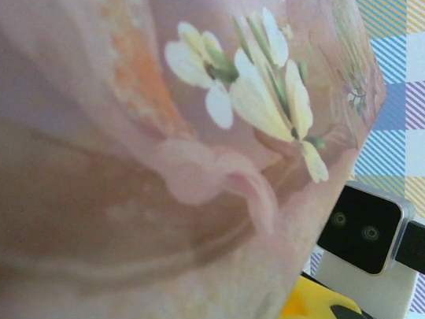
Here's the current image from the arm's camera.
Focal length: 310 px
1. Compute the depth of the spot at pixel (346, 222) in camera coordinates. I need it in meters. Number only.
0.172
2. How far is the spot at pixel (367, 156) from me, looking through this camera in meters? Number only.
0.617
3. What is the Euclidean distance between the spot at pixel (378, 11) and the spot at pixel (367, 156) in meters? Number only.
0.282
